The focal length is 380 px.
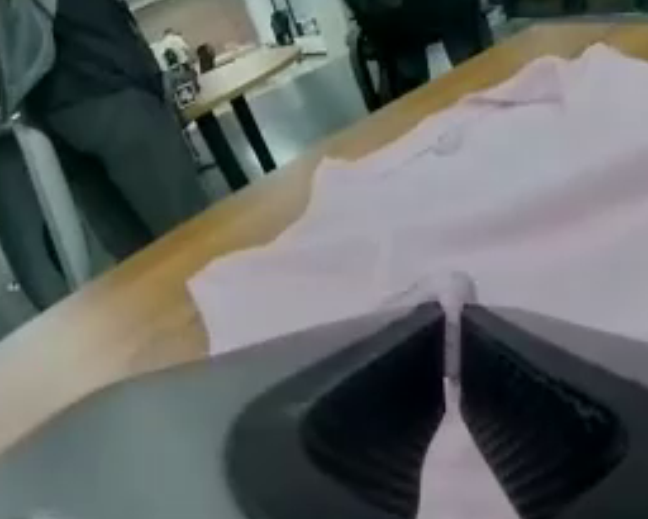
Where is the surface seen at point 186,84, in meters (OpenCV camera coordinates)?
(-0.456, -0.508, 1.132)

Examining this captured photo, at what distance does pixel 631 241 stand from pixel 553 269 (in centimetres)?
4.5

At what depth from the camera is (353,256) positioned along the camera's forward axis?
24.8cm

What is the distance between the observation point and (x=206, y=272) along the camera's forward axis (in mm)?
279

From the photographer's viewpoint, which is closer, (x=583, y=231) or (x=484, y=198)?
(x=583, y=231)

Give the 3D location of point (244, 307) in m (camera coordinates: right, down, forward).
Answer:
(-0.048, 0.029, 0.248)

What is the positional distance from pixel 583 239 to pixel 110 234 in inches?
43.07

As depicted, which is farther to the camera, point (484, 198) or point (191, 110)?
point (191, 110)

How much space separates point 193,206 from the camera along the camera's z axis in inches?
37.75

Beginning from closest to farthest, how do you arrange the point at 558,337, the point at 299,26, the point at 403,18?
the point at 558,337 < the point at 403,18 < the point at 299,26

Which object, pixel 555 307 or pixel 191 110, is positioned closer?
pixel 555 307

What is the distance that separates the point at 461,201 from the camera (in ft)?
0.820

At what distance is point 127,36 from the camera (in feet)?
2.416

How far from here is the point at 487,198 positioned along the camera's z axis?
24.0 centimetres

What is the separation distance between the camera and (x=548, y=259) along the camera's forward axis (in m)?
0.182

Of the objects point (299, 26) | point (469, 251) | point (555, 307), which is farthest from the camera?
point (299, 26)

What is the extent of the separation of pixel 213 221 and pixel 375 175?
0.179 metres

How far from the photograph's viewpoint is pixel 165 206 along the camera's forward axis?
92.3 cm

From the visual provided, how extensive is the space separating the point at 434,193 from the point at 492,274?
0.097m

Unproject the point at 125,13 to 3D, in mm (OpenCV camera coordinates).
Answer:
(-477, -490, 729)

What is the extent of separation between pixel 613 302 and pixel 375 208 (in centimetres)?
17.3

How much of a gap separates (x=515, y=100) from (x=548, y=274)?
0.232 meters

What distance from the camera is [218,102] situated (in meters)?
1.136
